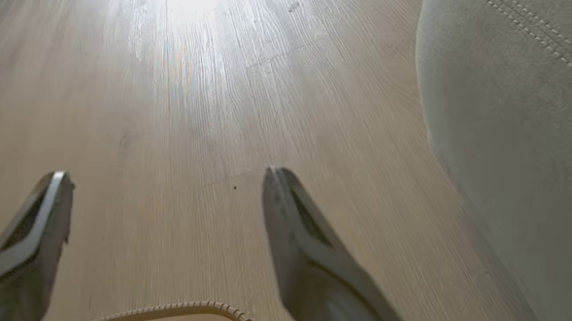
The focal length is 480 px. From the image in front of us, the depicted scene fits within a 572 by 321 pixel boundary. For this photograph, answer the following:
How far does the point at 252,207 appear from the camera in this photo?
0.769 m

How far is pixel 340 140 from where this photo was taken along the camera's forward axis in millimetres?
809

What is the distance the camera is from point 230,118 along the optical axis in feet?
3.042

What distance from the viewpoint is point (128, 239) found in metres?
0.795

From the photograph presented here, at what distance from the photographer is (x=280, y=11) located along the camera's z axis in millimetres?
1141

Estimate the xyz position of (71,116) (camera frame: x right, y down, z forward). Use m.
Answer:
(-0.534, -0.104, 1.128)

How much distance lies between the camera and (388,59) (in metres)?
0.902

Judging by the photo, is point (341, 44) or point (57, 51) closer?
point (341, 44)

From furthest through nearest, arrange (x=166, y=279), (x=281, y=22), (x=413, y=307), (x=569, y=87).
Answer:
(x=281, y=22), (x=166, y=279), (x=413, y=307), (x=569, y=87)

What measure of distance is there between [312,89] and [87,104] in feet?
1.926

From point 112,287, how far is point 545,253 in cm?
58.7

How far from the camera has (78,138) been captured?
3.466ft

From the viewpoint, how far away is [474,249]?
63.2 cm

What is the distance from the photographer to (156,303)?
0.697 m

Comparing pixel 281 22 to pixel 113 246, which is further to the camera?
pixel 281 22

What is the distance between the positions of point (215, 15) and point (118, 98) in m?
0.347

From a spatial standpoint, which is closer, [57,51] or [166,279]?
[166,279]

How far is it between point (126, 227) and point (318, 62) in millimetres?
479

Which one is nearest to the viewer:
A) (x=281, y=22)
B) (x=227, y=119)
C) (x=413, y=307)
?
(x=413, y=307)

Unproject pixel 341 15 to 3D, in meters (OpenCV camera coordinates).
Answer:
(0.115, -0.308, 1.046)

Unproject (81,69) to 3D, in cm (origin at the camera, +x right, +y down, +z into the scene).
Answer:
(-58.7, -26.1, 129.5)

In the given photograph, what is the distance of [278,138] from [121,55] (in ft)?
2.109

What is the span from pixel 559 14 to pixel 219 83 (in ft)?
2.469
